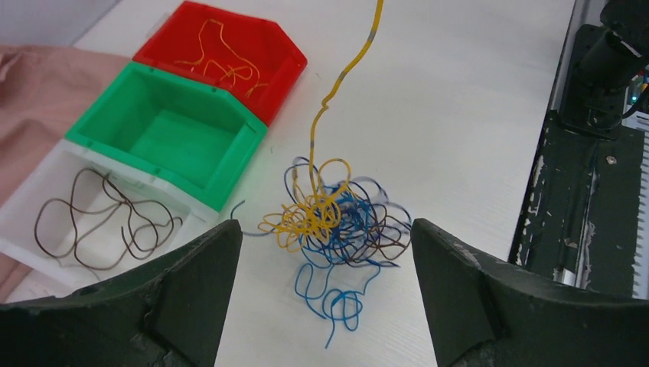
Q1. Which horizontal direction does the red bin at <291, 57> take toward the empty green bin at <114, 107> in this image, right or left?
A1. Left.

Q2. Which lateral direction should the end effector move to get clear of the white bin at <30, 186>?
A2. Right.

Q3. with the empty green bin at <114, 107> as reference, is the white bin at <30, 186> up or down in the image
A3. Down.

Q4. To get to the red bin at <291, 57>, does the white bin at <30, 186> need to travel up or down in the frame?
A4. Up.

